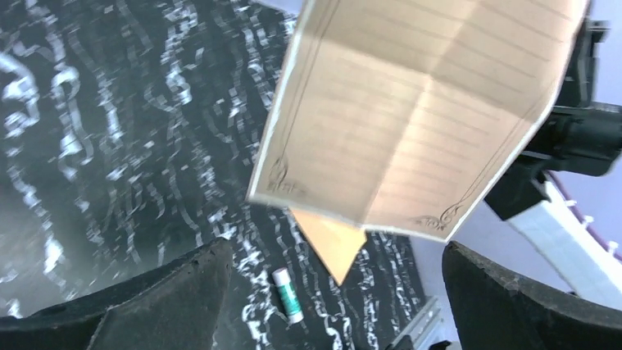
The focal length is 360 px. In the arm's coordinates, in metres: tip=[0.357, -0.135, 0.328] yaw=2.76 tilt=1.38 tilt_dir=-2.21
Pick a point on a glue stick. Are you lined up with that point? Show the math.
Glue stick: at (281, 275)
Where the gripper would land if lowered straight down: (69, 293)
Offset right in the image ≈ 0.251 m
Offset up in the image ≈ 0.051 m
Image right, in the arm's axes = (cos(yaw), sin(yaw)) = (cos(2.76), sin(2.76)) = (-0.928, 0.372)
Image up, in the arm's axes = (-sin(yaw), cos(yaw)) = (-0.372, -0.928)
Move = offset right × image right + offset up × image up = 0.251 × (-0.928, 0.372) + 0.051 × (-0.372, -0.928) = (-0.252, 0.046) m
New position = tip + move = (0.357, -0.135) + (-0.252, 0.046) = (0.105, -0.089) m
Length of the move = √((-0.252)² + 0.046²) = 0.256 m
Lined up (within 0.02 m)? 0.256 ≥ 0.02, so no
